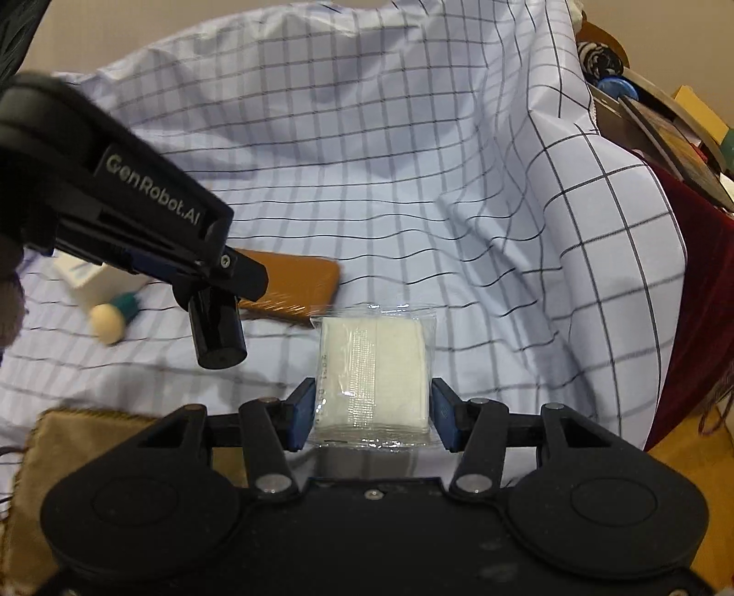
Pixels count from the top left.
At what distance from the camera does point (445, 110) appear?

about 42.0 centimetres

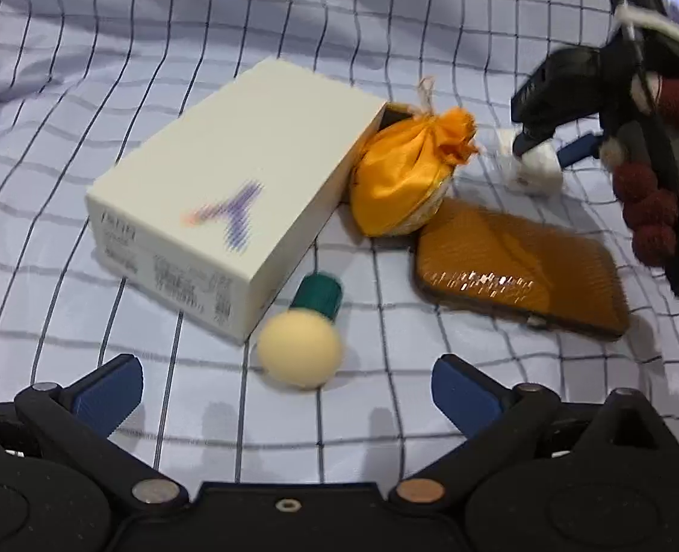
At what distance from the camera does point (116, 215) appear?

about 17.9 centimetres

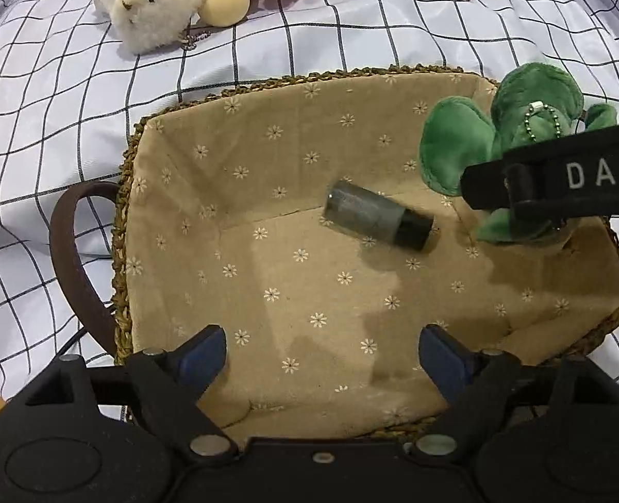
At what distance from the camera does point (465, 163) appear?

about 14.8 centimetres

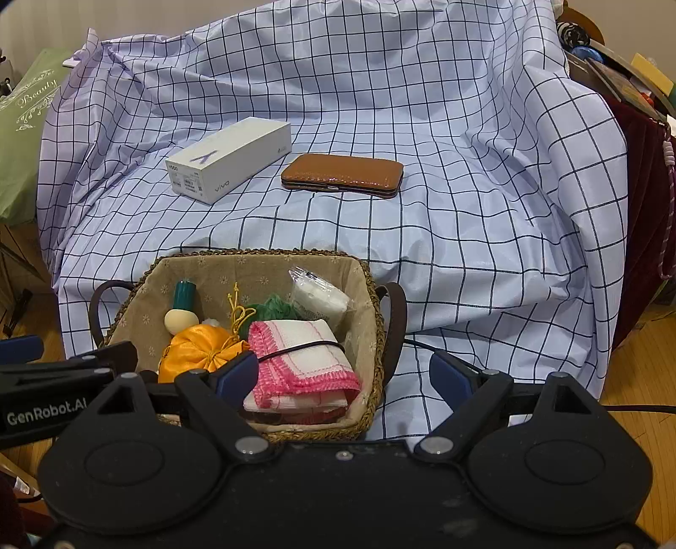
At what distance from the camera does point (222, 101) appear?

about 53.0 centimetres

